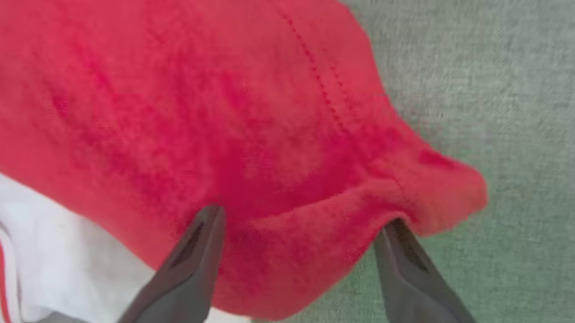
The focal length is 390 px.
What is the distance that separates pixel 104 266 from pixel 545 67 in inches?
6.52

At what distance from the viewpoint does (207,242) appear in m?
0.095

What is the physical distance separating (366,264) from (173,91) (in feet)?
0.293

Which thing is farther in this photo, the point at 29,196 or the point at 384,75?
the point at 29,196

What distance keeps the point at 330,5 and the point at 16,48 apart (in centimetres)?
11.4

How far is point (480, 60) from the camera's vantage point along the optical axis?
4.66 inches

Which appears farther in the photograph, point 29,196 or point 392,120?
point 29,196

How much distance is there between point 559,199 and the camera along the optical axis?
0.117 m

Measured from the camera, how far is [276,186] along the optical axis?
130 mm

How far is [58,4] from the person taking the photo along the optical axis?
139 mm

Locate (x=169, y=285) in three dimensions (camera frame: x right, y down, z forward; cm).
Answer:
(-2.4, 2.6, 7.9)

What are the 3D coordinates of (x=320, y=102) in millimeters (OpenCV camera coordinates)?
(11, -19, 125)

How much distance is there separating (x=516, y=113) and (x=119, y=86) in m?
0.132

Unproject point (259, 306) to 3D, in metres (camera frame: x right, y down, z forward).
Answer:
(-0.010, 0.052, 0.136)

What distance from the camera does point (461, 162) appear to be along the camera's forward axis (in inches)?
4.68

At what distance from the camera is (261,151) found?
0.426ft

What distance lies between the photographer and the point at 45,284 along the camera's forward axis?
0.495 ft

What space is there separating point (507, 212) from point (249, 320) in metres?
0.096

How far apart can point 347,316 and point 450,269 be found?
0.124ft

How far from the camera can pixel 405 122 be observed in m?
0.121
